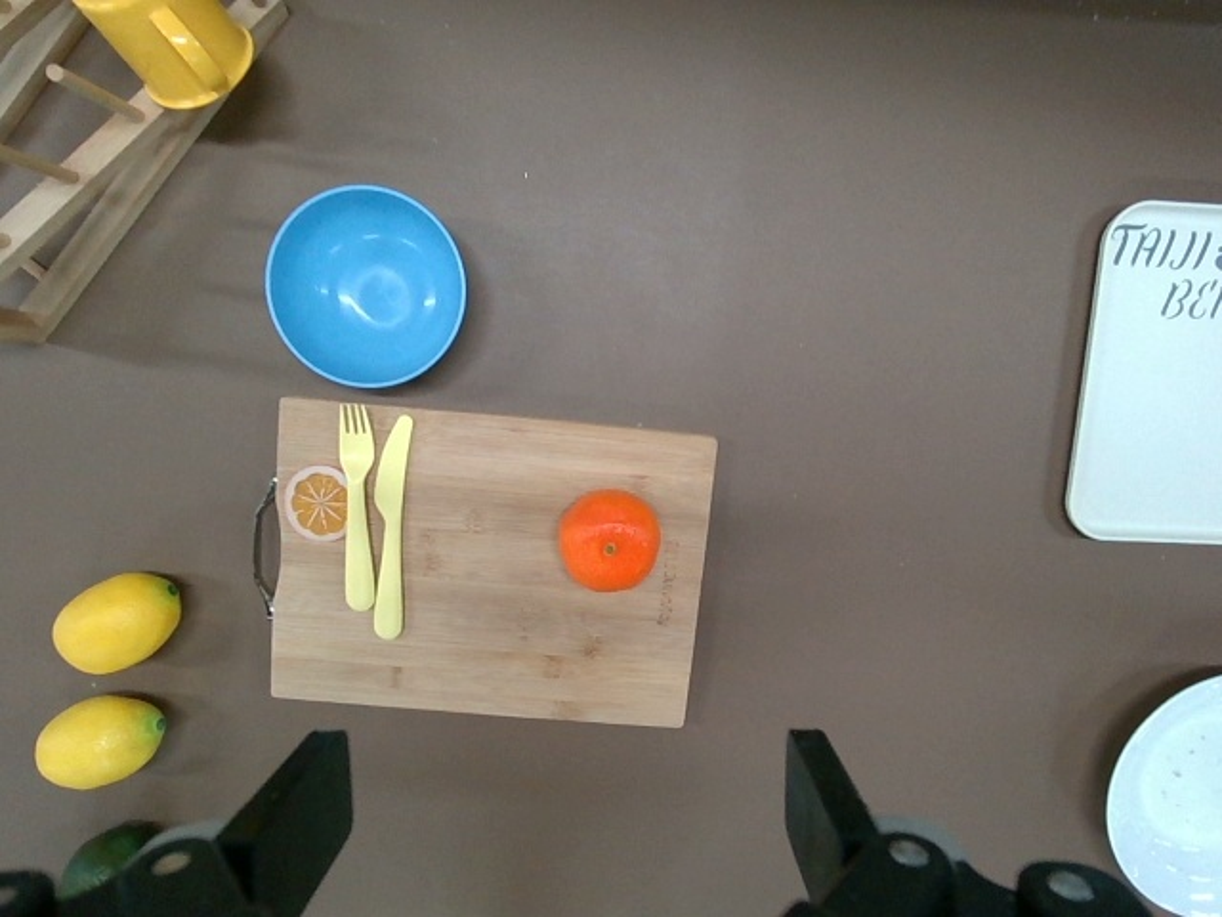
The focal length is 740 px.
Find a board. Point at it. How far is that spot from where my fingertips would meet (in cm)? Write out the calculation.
Where the fingertips would meet: at (571, 746), depth ≈ 16.4 cm
Board: at (495, 562), depth ≈ 57.0 cm
Forward = object depth − fingertip depth = 57.0 − 16.4 = 40.6 cm
Right of the fingertips ≈ -8.3 cm
Down from the fingertips ≈ 1.2 cm
Straight-line distance = √(forward² + right² + down²) = √(40.6² + (-8.3)² + 1.2²) = 41.5 cm
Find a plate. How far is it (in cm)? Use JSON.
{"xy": [1171, 799], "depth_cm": 64.0}
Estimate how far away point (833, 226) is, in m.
0.558
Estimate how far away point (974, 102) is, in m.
0.550
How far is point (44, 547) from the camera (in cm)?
56.4
